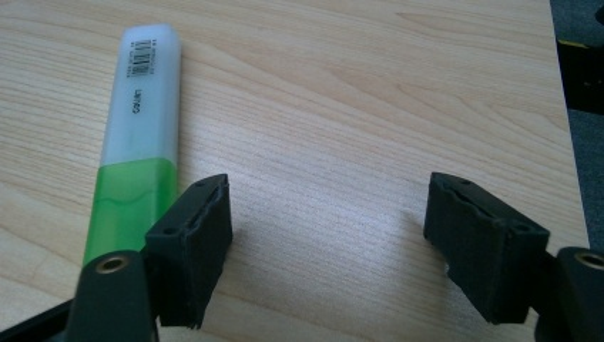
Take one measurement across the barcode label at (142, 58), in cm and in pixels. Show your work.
Actual size ≈ 1.0 cm
Edge pixels: (130, 57), (154, 59)
Apparent size = √((154 - 130)² + (59 - 57)²) = 24 px
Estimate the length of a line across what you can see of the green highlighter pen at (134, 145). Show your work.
Actual size ≈ 2.5 cm
Edge pixels: (104, 141), (177, 152)
Apparent size = √((177 - 104)² + (152 - 141)²) = 74 px
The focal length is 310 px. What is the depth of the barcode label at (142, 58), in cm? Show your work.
Depth = focal length × actual size / apparent size = 310 × 1.0 / 24 = 12.9 cm
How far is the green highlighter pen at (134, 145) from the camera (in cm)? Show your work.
Depth = focal length × actual size / apparent size = 310 × 2.5 / 74 = 10.5 cm
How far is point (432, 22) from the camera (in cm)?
16.5
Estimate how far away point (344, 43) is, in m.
0.156
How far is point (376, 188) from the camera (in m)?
0.115
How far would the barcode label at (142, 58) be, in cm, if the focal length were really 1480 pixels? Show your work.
Depth = focal length × actual size / apparent size = 1480 × 1.0 / 24 = 61.7 cm
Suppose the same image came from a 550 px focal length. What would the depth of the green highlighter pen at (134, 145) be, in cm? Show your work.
Depth = focal length × actual size / apparent size = 550 × 2.5 / 74 = 18.6 cm
